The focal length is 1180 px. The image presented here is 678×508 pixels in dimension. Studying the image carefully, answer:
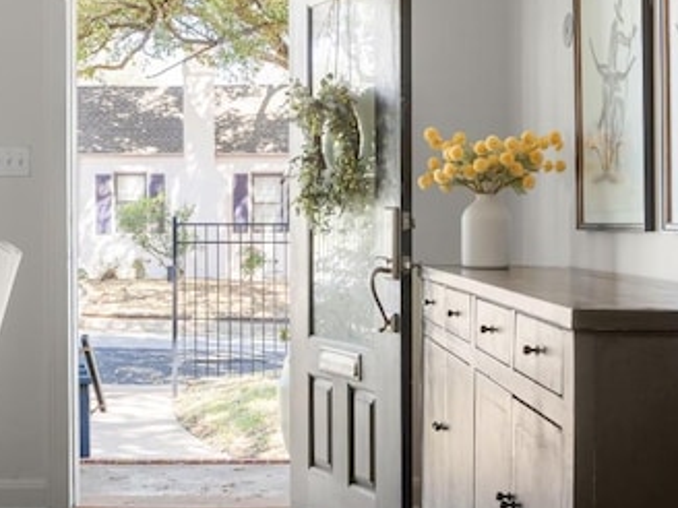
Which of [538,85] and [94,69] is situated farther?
[94,69]

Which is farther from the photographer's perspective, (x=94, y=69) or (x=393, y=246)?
(x=94, y=69)

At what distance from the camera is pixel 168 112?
13.7 metres

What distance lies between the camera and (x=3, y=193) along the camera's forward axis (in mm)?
4379

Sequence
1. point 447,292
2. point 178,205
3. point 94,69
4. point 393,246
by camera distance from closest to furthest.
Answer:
point 447,292, point 393,246, point 94,69, point 178,205

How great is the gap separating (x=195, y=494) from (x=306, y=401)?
2.51ft

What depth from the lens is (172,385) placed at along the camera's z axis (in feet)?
27.8

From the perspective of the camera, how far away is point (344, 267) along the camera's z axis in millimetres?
4104

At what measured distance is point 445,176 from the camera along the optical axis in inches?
134

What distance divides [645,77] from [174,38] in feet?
18.5

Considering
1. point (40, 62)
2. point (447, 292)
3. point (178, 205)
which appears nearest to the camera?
point (447, 292)

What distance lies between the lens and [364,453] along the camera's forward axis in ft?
13.1

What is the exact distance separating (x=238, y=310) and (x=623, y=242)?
310 inches

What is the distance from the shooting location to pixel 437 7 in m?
4.47

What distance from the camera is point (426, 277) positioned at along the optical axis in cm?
343

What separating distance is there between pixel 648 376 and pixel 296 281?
2.59 m

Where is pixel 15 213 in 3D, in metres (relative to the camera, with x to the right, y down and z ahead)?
(-1.23, -0.15, 4.38)

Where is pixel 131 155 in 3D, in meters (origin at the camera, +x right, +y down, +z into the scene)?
(-2.44, -1.15, 13.65)

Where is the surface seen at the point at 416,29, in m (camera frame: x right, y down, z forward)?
(0.29, -0.85, 4.46)

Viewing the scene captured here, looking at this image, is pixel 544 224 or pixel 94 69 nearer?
pixel 544 224

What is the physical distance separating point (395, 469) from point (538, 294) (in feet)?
5.35

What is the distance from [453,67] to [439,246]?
26.7 inches

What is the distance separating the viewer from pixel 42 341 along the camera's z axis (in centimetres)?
442
